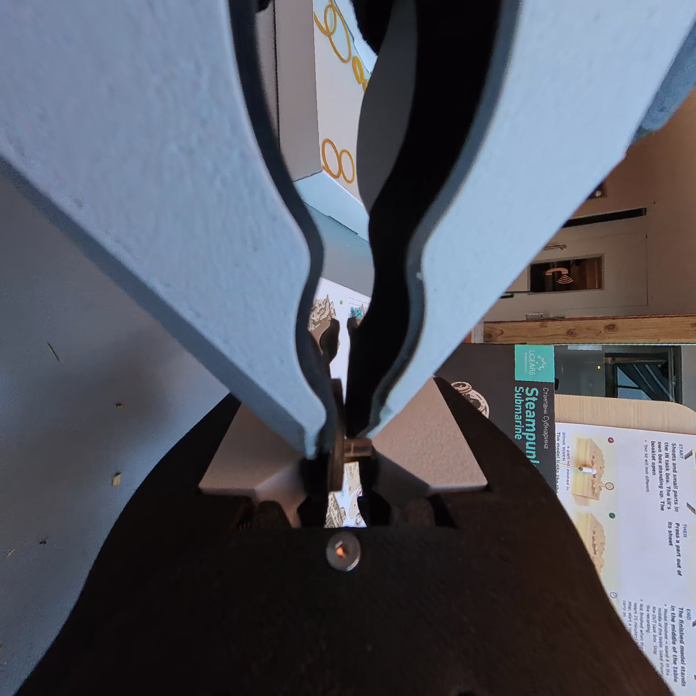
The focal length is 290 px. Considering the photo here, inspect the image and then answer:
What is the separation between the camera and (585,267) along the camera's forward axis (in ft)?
12.591

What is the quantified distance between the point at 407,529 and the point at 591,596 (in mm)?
31

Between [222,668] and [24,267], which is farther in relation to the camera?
[24,267]

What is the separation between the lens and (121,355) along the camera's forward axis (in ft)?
0.370

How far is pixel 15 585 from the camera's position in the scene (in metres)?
0.089

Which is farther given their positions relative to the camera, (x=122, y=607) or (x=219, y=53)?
(x=122, y=607)

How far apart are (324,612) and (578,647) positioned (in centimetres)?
3.5

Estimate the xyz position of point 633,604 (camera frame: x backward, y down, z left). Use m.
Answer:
(-0.333, 0.292, -0.325)

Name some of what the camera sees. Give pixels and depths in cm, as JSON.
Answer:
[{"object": "sheet", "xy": [621, 527], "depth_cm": 34.3}, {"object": "box", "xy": [527, 395], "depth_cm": 32.2}, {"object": "small crosspiece", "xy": [357, 448], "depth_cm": 6.2}]

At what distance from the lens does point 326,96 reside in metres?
0.238

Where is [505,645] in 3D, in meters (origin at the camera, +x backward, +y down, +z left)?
(-0.040, 0.041, -0.022)

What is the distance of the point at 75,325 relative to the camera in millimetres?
101

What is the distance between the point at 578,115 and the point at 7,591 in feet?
0.549

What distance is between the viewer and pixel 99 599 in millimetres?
48

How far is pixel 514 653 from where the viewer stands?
0.040 meters

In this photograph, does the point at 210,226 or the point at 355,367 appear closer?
the point at 210,226

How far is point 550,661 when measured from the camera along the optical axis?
39 millimetres
